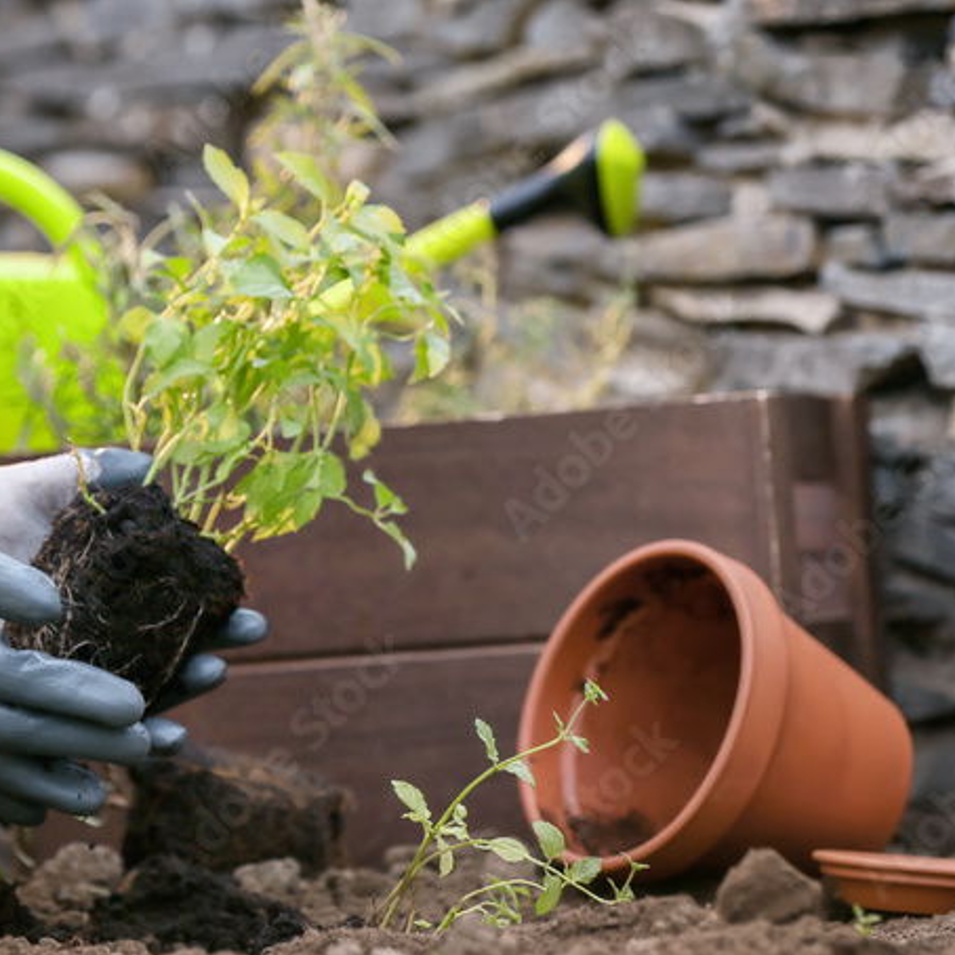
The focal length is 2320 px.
The terracotta saucer at column 924, row 880 has a depth from the camera of 3 feet.
